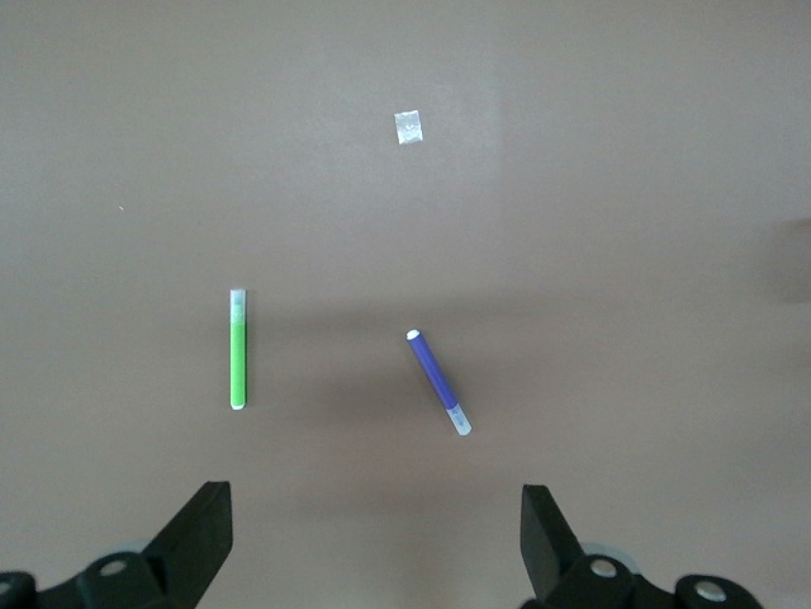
Query: A vertical line sweeps across the photo from right to left. Which does it reach last, the purple pen at x=437, y=381 or the green pen at x=237, y=349?
(A) the purple pen
(B) the green pen
Result: B
Query: Does a tool sliding straight from the green pen at x=237, y=349 to the purple pen at x=437, y=381 move toward the image's left edge?
(A) no
(B) yes
Result: A
